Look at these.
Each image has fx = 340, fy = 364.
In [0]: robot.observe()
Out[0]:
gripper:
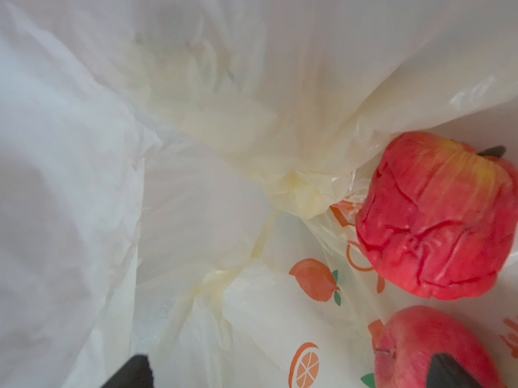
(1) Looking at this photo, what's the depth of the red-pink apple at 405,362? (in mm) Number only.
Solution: 161
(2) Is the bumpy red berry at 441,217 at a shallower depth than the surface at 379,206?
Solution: Yes
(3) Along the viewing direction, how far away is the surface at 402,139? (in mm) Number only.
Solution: 144
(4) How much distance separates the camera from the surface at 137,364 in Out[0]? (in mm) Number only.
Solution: 93
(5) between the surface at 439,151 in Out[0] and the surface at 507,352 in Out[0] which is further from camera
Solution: surface at 507,352 in Out[0]
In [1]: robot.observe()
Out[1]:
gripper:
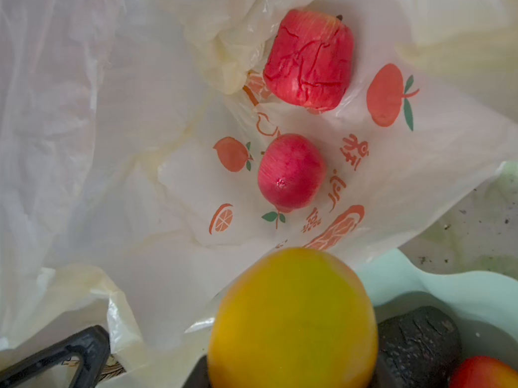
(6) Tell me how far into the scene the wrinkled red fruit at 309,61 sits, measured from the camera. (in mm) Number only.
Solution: 235
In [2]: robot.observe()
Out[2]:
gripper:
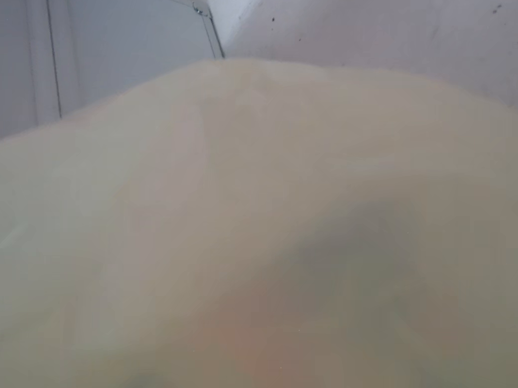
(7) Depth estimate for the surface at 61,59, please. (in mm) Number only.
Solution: 194
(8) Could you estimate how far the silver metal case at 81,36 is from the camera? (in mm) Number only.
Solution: 208
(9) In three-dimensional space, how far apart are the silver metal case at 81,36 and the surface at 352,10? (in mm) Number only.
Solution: 159
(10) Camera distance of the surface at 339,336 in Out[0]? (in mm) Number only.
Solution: 286
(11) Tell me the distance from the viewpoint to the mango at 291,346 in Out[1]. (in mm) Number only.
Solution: 74
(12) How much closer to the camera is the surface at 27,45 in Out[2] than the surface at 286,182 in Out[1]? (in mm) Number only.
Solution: 86
